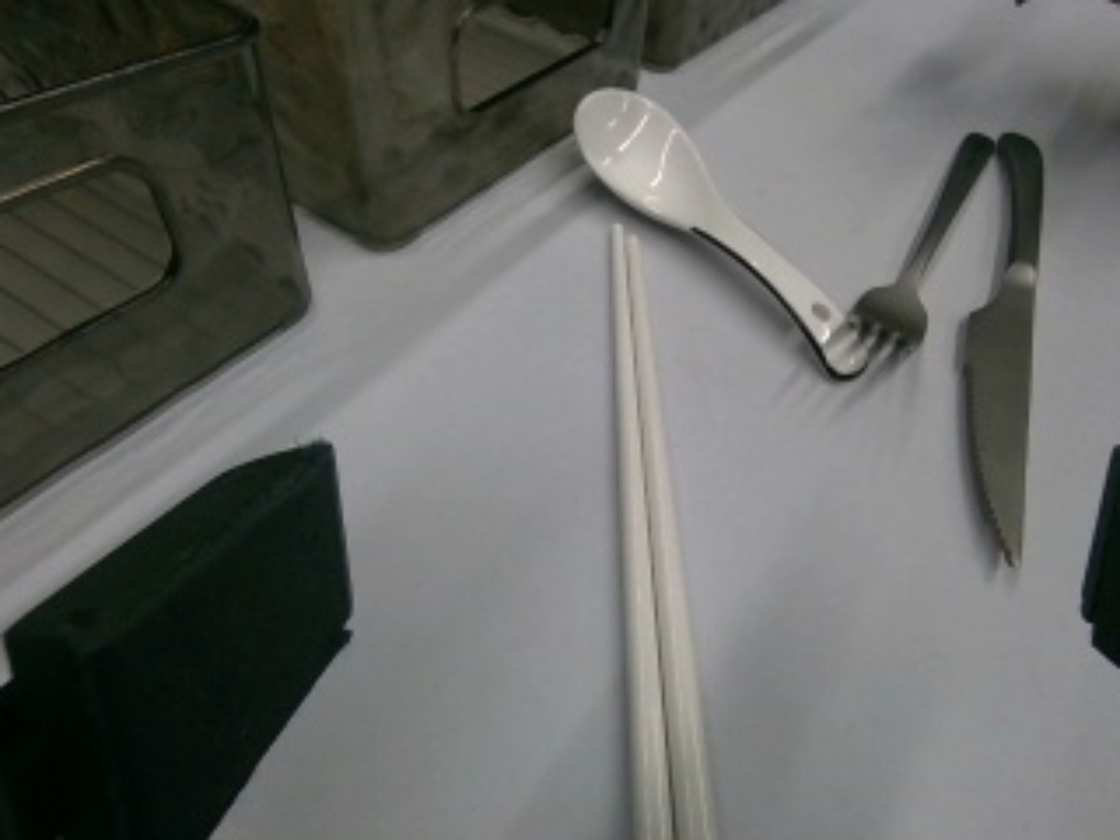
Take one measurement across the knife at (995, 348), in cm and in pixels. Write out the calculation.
Physical size: about 1.9 cm
Edges: (968, 347), (1030, 350)
Size in pixels = sqrt((1030 - 968)^2 + (350 - 347)^2) = 62 px
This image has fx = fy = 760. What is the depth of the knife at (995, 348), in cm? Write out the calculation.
Distance from the camera = focal length * physical size / size in pixels = 760 * 1.9 / 62 = 23.3 cm
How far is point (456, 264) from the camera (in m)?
0.24
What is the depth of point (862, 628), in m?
0.17
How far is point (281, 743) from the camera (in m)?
0.14
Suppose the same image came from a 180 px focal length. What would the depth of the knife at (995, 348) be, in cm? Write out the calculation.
Distance from the camera = focal length * physical size / size in pixels = 180 * 1.9 / 62 = 5.5 cm
